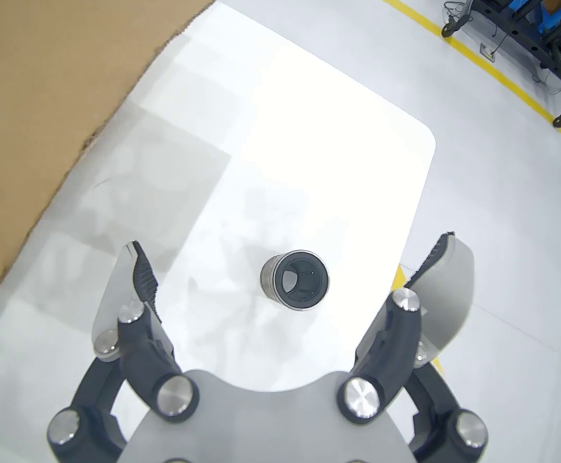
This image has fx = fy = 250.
Determine the distance from pixel x=234, y=217 to pixel x=296, y=47. (Unit: cm) Format: JSON

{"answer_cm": 25.5}

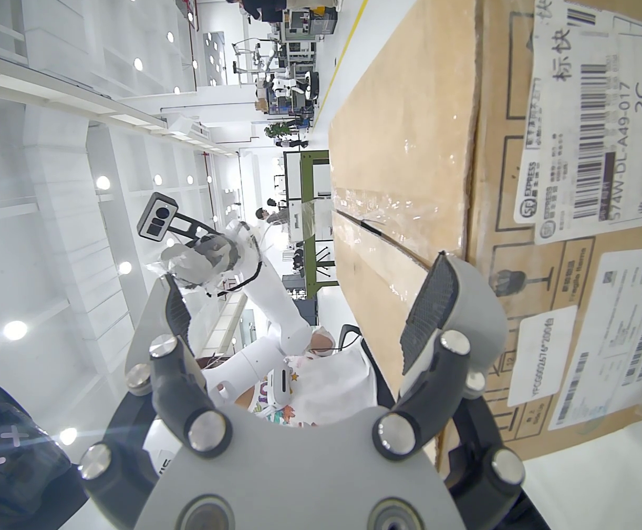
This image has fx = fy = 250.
Determine the distance from pixel x=32, y=255 to pixel x=264, y=395. (Unit: cm) Format: JSON

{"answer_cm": 440.0}

